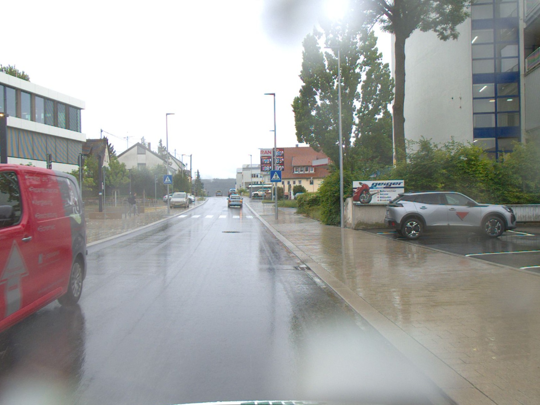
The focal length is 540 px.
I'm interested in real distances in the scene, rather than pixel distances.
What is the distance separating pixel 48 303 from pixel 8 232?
4.18ft

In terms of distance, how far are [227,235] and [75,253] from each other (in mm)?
28409

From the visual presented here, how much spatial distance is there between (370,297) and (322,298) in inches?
29.2

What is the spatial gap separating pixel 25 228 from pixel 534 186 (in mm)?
22806

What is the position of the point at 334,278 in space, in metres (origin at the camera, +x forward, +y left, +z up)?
(10.33, -1.21, -1.37)

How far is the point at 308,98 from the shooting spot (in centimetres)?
3676

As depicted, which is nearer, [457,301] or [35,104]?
[457,301]

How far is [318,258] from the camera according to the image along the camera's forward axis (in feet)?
45.5

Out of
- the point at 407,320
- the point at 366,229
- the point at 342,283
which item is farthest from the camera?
the point at 366,229

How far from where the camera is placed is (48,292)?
628 centimetres

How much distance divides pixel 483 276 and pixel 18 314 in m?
7.77

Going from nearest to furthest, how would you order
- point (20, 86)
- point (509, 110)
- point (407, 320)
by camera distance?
point (407, 320), point (509, 110), point (20, 86)

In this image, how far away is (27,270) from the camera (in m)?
5.88

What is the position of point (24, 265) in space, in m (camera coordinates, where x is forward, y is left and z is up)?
(5.62, 2.56, -0.62)

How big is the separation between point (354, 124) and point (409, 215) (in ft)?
69.1

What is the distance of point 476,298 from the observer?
807 cm

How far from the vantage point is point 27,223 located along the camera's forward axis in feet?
17.6

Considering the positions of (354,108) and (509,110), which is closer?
(509,110)

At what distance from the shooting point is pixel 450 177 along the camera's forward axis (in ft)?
77.9

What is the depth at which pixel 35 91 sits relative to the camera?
62151 millimetres

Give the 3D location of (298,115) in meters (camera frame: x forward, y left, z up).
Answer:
(37.46, -1.93, 5.66)

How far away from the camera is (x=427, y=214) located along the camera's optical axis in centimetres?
1830

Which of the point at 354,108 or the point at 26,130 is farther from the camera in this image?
the point at 26,130
